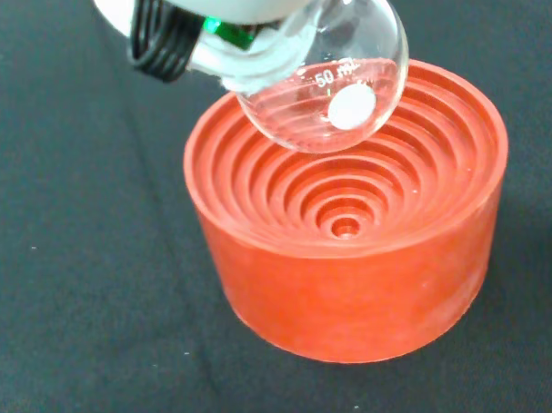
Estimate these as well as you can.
the round-bottom flask at (329,88) z-depth = 14.3 cm
the red ribbed stand at (347,221) range from camera = 19.5 cm
farther object (the point at (65,183) | the point at (6,319)) = the point at (65,183)
3D dist the round-bottom flask at (329,88) to the red ribbed stand at (347,221) = 6.4 cm
which farther the point at (424,143) vs the point at (510,63) = the point at (510,63)
